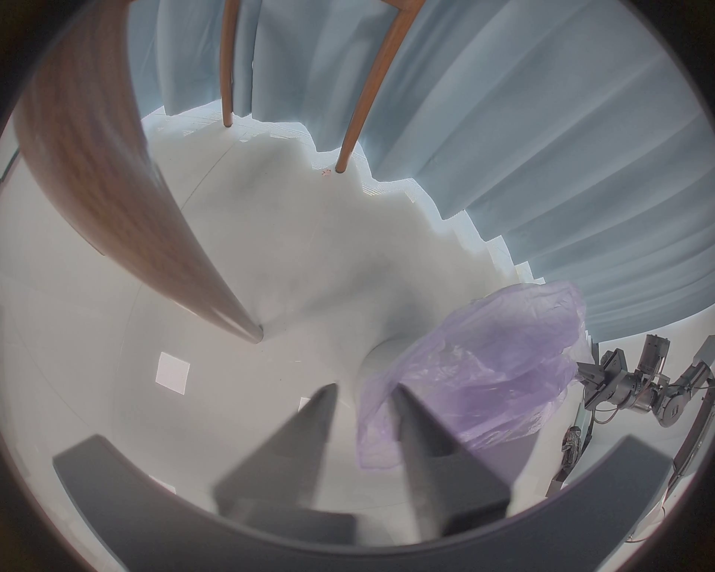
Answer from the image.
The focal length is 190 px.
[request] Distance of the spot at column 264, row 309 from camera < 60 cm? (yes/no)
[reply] Yes
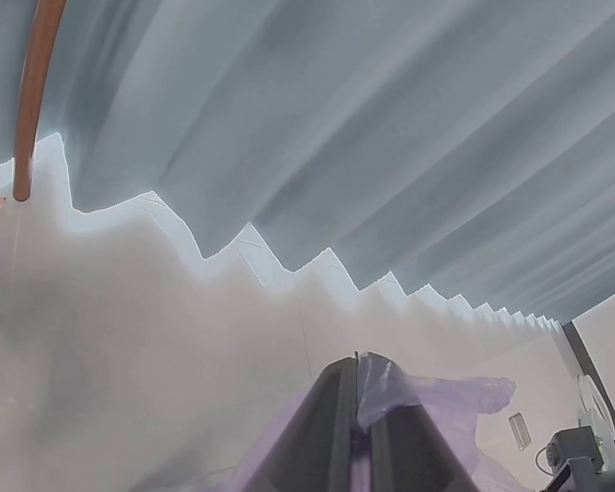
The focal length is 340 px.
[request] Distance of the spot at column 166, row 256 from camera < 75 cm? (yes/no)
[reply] Yes
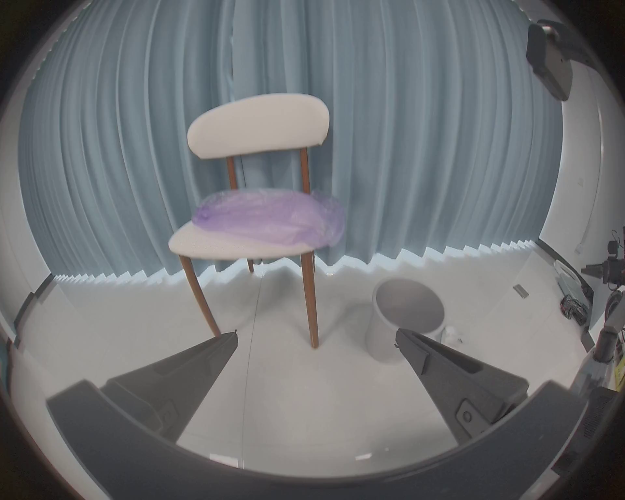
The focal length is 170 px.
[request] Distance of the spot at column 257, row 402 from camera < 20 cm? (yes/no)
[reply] No
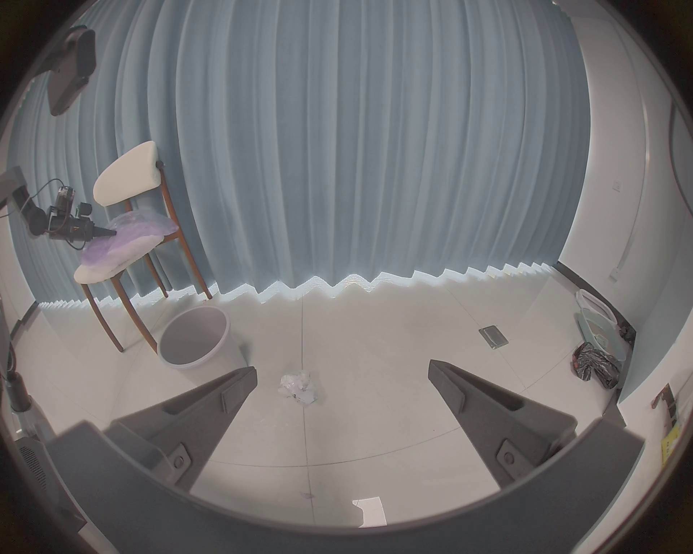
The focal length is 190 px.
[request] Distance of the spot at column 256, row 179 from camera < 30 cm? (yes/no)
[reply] No
